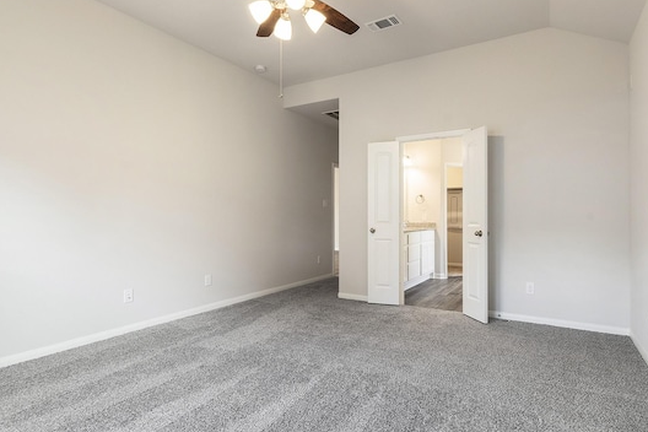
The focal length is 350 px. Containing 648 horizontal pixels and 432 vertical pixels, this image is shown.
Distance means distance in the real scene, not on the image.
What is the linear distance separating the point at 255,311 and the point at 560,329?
322 cm

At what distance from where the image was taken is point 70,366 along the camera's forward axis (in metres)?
2.76

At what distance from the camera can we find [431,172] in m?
6.49

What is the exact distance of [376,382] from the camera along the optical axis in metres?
2.32

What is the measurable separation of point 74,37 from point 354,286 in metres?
3.90

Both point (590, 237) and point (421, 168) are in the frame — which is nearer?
point (590, 237)

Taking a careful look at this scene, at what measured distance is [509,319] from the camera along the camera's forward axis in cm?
363

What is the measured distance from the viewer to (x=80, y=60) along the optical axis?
3.21 m

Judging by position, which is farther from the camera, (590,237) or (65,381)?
(590,237)

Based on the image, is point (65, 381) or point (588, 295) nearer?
point (65, 381)

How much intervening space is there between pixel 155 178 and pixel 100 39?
1324mm

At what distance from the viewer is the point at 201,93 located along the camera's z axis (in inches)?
167

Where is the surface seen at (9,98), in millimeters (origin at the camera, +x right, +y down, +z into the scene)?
(-2362, -888, 2832)

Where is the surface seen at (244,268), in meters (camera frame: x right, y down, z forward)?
(-1.03, 0.69, 4.78)

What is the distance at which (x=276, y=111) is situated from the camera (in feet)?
17.4

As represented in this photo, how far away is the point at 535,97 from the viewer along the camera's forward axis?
139 inches

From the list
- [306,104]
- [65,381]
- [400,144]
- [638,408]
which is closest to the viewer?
[638,408]

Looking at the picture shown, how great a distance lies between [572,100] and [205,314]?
4.51 m

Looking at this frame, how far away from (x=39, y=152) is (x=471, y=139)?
3.99 meters

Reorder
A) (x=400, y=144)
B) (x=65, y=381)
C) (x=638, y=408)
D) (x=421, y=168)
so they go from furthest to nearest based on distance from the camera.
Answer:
(x=421, y=168)
(x=400, y=144)
(x=65, y=381)
(x=638, y=408)

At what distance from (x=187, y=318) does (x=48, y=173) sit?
6.20 ft

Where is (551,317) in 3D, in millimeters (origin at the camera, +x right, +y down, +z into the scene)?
(2321, 1029, 3434)

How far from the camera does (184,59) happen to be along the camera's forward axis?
13.3ft
